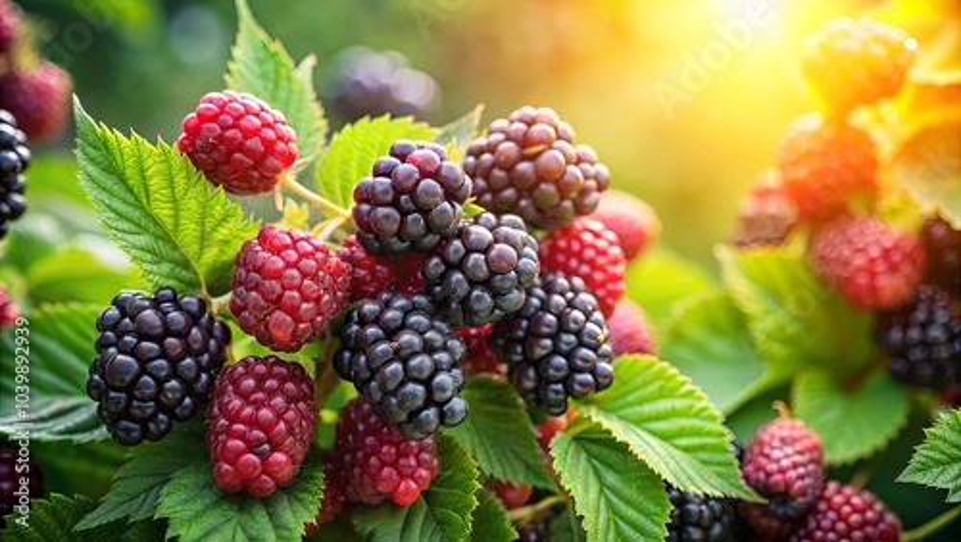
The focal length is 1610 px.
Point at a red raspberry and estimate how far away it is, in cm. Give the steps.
Position in the image: (260, 423)
Edge pixels: (246, 489), (275, 356)
Span in the image = sqrt((275 - 246)**2 + (489 - 356)**2) = 136 px
Physical span ~ 2.0 cm
Distance from the camera = focal length * physical span / span in the image = 1610 * 2.0 / 136 = 23.7 cm
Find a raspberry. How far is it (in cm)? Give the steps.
Position in the image: (154, 362)
Edge pixels: (114, 439), (189, 296)
Span in the image = sqrt((189 - 114)**2 + (439 - 296)**2) = 161 px
Physical span ~ 2.4 cm
Distance from the camera = focal length * physical span / span in the image = 1610 * 2.4 / 161 = 24.0 cm
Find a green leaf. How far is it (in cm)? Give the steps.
Position in the image: (160, 208)
Edge pixels: (75, 120), (229, 277)
Span in the image = sqrt((229 - 75)**2 + (277 - 120)**2) = 220 px
Physical span ~ 3.4 cm
Distance from the camera = focal length * physical span / span in the image = 1610 * 3.4 / 220 = 24.9 cm
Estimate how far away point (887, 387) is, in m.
0.32
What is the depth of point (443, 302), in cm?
24.9
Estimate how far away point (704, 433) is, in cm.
26.9
